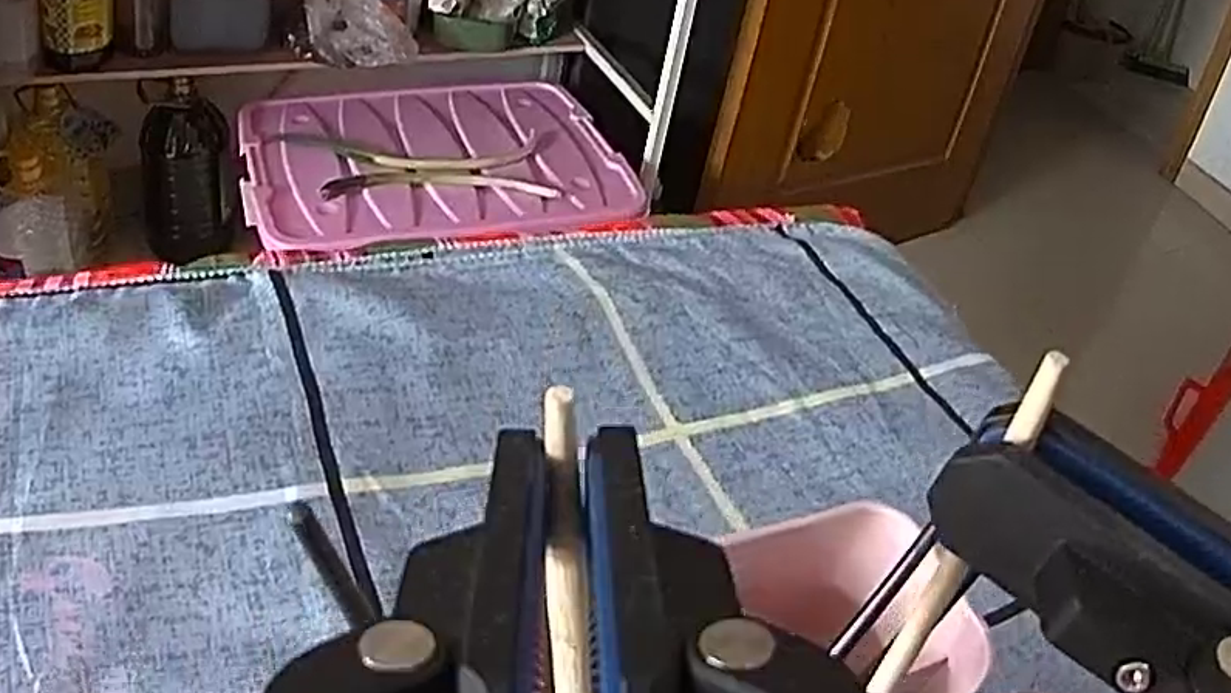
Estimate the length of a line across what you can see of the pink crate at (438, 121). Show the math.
Actual size: about 53.9 cm
Edge pixels: (244, 181), (615, 151)
Apparent size = sqrt((615 - 244)^2 + (181 - 151)^2) = 372 px
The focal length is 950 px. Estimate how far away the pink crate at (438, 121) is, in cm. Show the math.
Depth = focal length * actual size / apparent size = 950 * 53.9 / 372 = 137.6 cm
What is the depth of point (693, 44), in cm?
140.7
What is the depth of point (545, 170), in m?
1.345
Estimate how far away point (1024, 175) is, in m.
2.351
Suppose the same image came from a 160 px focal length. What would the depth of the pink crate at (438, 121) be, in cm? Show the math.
Depth = focal length * actual size / apparent size = 160 * 53.9 / 372 = 23.2 cm
